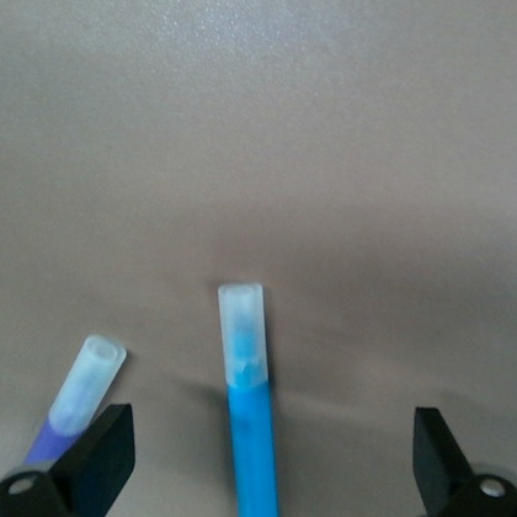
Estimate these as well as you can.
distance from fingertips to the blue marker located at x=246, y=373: 2.0 centimeters
